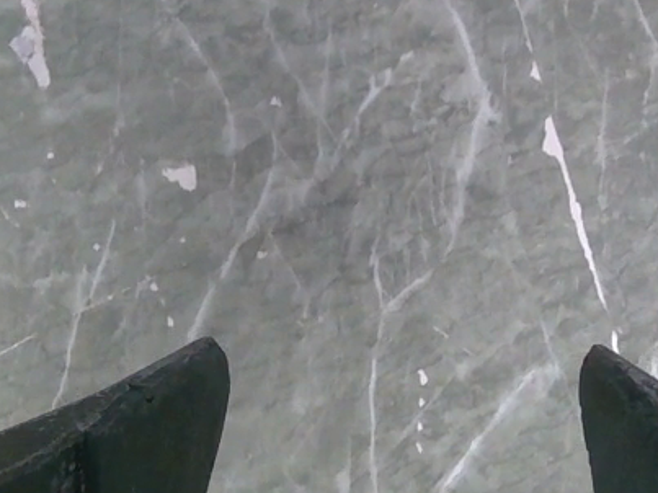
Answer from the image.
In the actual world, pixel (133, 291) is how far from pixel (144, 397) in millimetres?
~197 mm
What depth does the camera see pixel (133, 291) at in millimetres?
~301 mm
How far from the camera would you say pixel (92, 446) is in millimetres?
~94 mm
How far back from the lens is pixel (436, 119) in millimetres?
~338 mm
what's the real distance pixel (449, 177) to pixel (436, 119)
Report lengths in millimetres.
~29 mm
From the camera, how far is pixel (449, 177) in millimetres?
~334 mm
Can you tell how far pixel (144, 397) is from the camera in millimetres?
~111 mm
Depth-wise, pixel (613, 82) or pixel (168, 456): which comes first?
pixel (168, 456)
